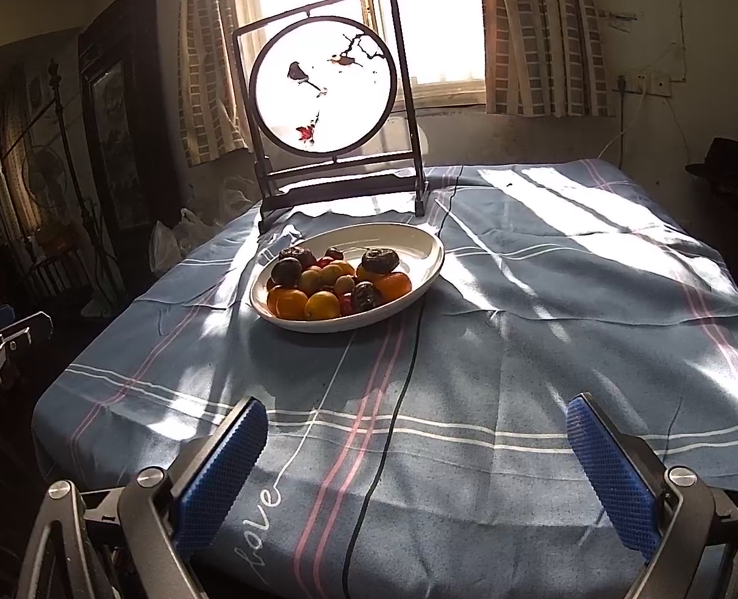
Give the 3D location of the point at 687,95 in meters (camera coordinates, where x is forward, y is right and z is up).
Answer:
(0.860, 1.156, 0.773)

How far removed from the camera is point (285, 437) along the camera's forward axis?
0.299m

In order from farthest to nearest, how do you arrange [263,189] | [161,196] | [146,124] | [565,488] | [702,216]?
[161,196] → [146,124] → [702,216] → [263,189] → [565,488]

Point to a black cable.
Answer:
(397, 396)

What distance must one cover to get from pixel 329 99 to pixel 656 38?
4.037 feet

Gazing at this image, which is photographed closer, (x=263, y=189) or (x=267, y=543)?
(x=267, y=543)

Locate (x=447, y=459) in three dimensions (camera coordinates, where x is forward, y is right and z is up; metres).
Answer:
(0.244, 0.053, -0.113)

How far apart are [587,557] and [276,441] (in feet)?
0.814

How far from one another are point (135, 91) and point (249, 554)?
197.3 centimetres

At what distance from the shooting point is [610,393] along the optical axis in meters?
0.252

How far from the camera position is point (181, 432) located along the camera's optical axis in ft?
1.046

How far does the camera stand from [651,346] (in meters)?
0.277

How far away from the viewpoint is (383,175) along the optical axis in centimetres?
74.5

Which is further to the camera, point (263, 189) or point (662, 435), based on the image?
point (263, 189)

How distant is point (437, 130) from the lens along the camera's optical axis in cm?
126.5

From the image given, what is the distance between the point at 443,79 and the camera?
48.38 inches

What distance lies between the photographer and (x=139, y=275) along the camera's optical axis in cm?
193.2

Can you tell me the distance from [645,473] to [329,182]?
79.0 cm
